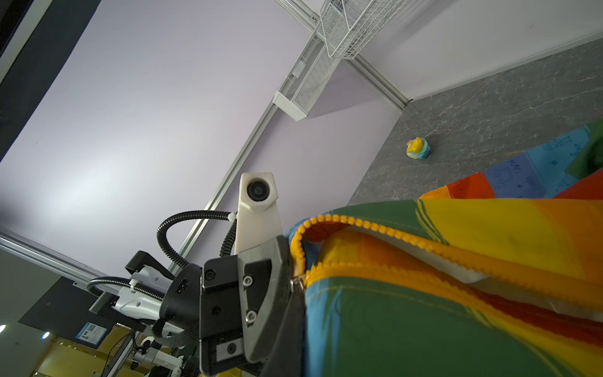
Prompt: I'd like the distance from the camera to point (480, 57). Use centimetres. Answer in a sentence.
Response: The camera sees point (480, 57) at a depth of 48.5 cm.

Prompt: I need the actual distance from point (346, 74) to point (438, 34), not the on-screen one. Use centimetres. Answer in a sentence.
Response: Going straight from point (346, 74) to point (438, 34) covers 29.0 cm.

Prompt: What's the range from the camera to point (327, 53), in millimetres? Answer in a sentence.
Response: Seen from the camera, point (327, 53) lies at a depth of 559 mm.

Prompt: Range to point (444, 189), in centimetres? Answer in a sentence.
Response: The estimated depth of point (444, 189) from the camera is 36.8 cm.

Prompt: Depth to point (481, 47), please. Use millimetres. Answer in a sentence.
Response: The depth of point (481, 47) is 468 mm.

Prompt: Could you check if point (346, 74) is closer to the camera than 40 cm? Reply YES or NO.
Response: NO

